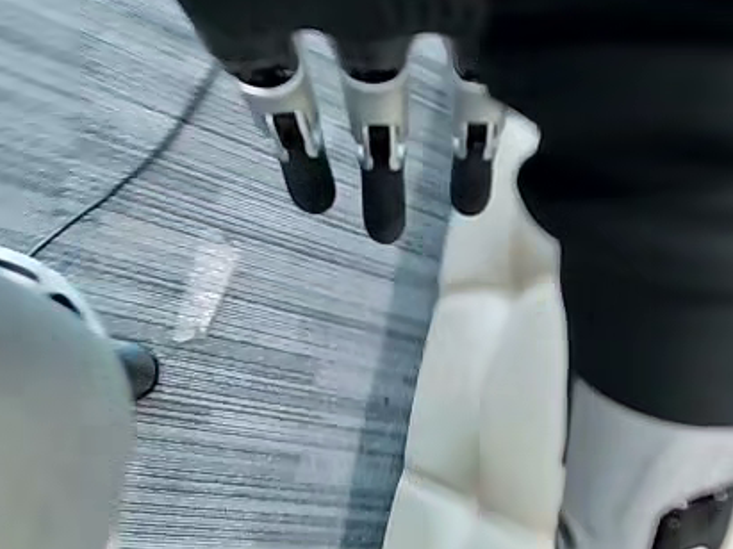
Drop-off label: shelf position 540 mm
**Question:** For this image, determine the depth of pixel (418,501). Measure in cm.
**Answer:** 48.5 cm.

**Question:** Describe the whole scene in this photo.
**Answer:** A robot hand with dark-tipped fingers reaches in from the top, above a floor covered in streaky grey lines. A long pale object with angled faces runs down the right of centre, next to a large dark shape. On the left there is a rounded white object, with a thin cable and a pale strip on the floor nearby.

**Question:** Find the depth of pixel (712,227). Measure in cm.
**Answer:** 5.3 cm.

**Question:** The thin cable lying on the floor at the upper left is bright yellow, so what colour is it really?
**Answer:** Black

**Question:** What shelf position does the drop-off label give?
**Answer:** The drop-off label gives a shelf position of 540 mm.

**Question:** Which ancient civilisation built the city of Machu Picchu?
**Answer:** Machu Picchu was built by the Inca civilisation.

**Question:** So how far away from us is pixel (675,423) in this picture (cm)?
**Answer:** 6.2 cm.

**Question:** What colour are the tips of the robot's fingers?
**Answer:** Black

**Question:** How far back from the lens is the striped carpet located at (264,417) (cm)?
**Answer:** 61.8 cm.

